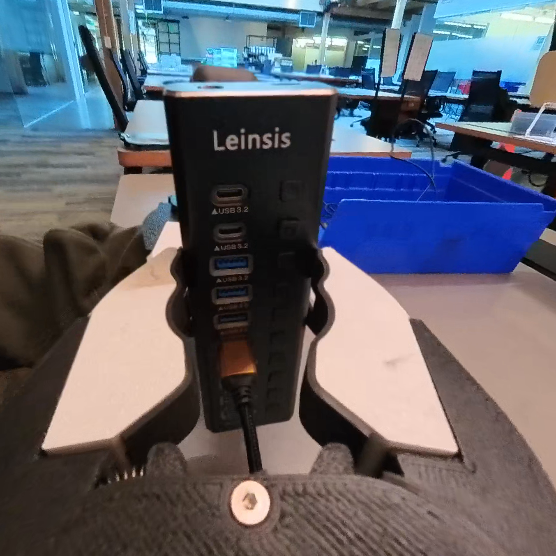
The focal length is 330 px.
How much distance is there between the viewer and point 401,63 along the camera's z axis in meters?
4.69

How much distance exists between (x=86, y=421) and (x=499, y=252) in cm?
50.4

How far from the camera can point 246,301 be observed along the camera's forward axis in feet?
0.44

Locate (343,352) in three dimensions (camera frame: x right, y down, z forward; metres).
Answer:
(0.015, 0.018, 0.083)

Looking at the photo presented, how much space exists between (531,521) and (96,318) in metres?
0.10

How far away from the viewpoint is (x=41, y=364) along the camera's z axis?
73mm

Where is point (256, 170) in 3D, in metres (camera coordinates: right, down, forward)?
(-0.008, -0.035, 0.107)

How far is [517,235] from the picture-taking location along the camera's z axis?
0.43 metres

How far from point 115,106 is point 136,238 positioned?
101.0cm

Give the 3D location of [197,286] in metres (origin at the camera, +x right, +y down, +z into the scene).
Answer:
(-0.031, 0.003, 0.124)

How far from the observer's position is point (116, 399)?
0.220ft

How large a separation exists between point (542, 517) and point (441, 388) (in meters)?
0.02

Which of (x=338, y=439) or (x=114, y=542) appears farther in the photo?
(x=338, y=439)

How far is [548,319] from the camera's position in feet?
1.30

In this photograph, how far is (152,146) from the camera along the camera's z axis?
710mm

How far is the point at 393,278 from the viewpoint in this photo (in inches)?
17.24

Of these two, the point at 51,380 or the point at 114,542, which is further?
the point at 51,380

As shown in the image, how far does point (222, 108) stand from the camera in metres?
0.09

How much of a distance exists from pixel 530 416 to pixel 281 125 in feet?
1.00

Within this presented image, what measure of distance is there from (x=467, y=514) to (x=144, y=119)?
1257mm
